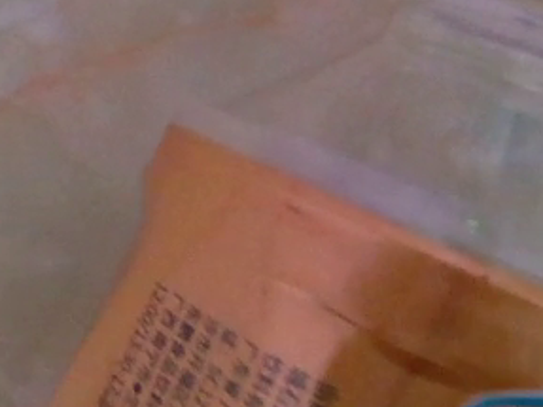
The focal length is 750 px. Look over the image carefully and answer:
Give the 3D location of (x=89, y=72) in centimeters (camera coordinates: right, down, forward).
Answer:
(-2.4, -1.8, 9.8)

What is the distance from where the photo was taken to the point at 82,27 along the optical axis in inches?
3.82

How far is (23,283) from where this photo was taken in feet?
0.34

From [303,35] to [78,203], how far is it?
3.9 cm

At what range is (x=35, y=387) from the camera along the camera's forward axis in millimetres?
105

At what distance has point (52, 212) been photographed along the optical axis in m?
0.10

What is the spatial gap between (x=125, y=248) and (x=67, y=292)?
10 millimetres

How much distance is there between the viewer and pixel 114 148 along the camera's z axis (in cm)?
10.1

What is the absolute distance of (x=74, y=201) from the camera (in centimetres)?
10.1

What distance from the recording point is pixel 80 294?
10.4 cm

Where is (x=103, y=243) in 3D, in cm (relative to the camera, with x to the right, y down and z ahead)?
(-2.3, 0.5, 10.3)

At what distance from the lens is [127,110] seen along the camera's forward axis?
0.328 feet

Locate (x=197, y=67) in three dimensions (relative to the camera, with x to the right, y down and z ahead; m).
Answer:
(-0.010, -0.019, 0.100)

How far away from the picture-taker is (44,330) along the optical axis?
10.4cm
